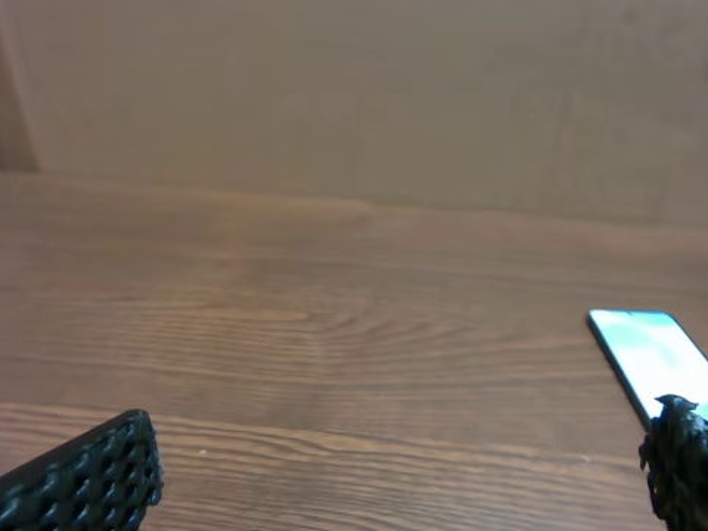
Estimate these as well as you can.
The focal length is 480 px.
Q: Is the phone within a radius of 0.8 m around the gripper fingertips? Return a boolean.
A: true
